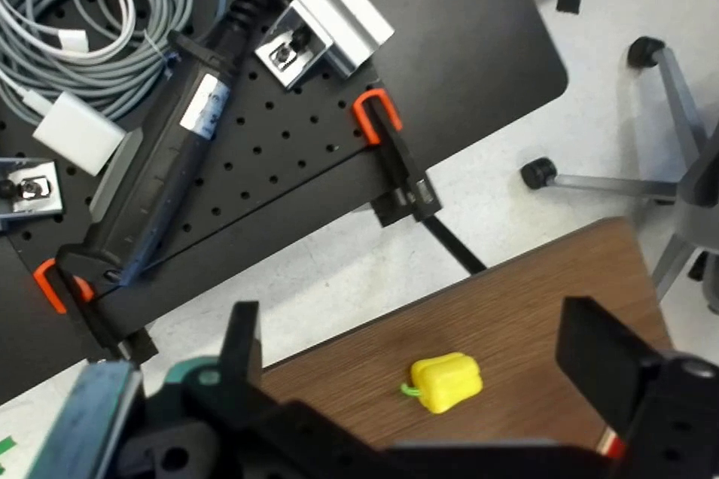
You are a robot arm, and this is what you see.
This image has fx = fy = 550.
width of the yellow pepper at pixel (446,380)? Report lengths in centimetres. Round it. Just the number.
7

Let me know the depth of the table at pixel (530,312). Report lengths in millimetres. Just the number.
546

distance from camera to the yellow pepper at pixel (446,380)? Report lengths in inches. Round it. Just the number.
19

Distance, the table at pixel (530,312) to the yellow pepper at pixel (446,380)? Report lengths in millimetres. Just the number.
122

